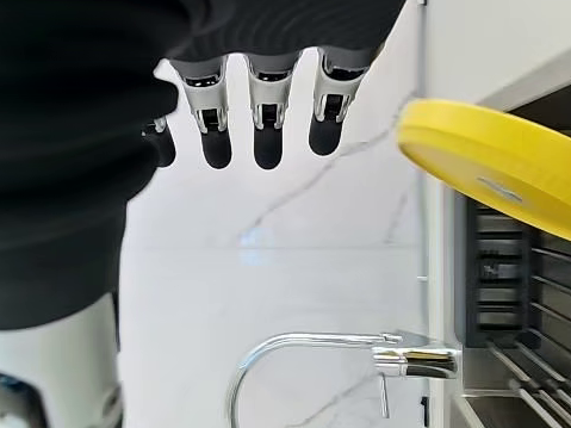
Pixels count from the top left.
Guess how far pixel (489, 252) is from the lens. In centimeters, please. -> 45.6 cm
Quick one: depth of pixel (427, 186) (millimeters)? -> 620 mm
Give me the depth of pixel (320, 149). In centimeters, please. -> 20.6 cm
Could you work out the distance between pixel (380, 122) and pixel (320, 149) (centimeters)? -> 45.0 cm
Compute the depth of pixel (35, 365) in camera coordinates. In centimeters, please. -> 6.0 cm
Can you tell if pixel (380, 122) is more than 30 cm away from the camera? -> Yes
